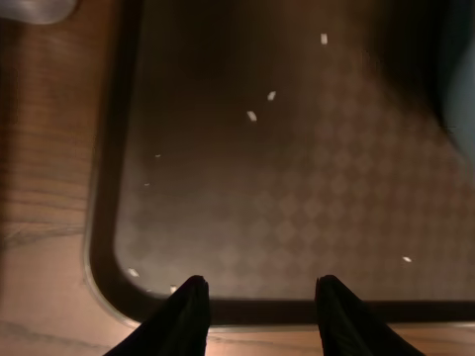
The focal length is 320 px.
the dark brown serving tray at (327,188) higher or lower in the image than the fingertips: higher
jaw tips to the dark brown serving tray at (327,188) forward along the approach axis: 0.122 metres
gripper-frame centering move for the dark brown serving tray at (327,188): right by 0.046 metres, then down by 0.029 metres
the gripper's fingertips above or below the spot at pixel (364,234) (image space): below
